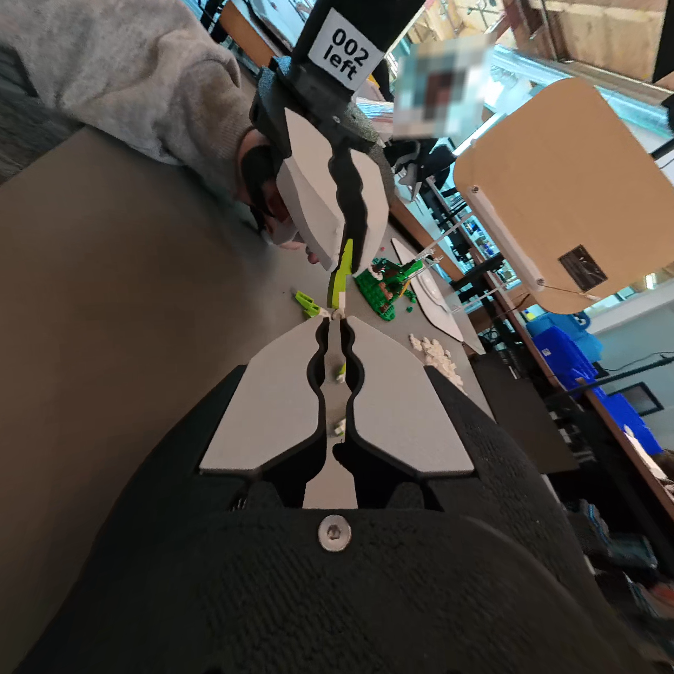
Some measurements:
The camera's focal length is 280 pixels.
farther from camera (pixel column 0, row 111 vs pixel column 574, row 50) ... pixel column 574, row 50
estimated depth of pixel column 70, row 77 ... 181 millimeters
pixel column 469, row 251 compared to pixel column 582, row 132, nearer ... pixel column 582, row 132
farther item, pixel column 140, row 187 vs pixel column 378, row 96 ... pixel column 378, row 96
